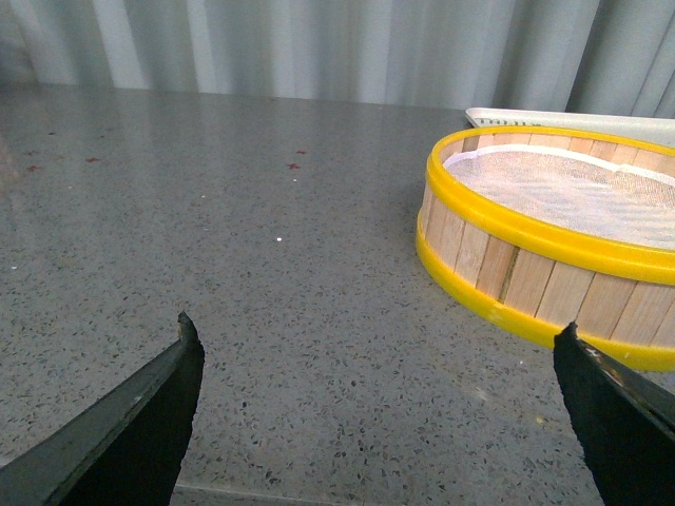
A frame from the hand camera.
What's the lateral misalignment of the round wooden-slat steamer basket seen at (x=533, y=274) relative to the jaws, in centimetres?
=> 9.3 cm right or so.
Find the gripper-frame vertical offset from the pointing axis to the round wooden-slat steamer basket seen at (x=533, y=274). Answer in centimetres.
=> The gripper should go 4.7 cm down.
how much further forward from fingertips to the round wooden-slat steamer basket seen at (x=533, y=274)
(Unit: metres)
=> 0.107 m more.
